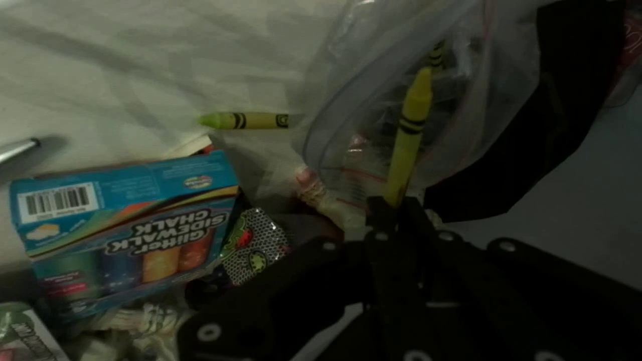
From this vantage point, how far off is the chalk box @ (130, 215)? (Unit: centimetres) 15.7 centimetres
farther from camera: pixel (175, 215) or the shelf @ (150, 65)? pixel (175, 215)
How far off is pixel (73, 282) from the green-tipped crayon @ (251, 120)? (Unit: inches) 4.5 inches
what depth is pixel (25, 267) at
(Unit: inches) 7.1 inches
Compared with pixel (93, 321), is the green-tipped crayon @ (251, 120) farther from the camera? no
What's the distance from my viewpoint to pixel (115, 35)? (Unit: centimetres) 12.8 centimetres
